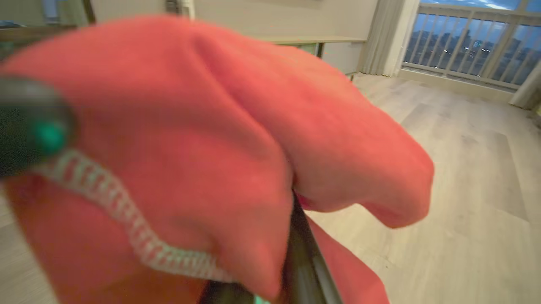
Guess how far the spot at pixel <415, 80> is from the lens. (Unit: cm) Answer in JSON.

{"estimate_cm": 325.0}

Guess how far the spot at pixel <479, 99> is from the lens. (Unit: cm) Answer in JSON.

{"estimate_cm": 266.9}

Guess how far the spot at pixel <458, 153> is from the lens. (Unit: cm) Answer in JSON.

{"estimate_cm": 138.4}

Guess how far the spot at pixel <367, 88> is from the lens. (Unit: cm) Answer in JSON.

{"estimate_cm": 259.9}

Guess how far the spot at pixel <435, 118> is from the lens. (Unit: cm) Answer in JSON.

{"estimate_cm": 191.3}

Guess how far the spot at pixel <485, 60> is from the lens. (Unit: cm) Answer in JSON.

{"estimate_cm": 286.9}

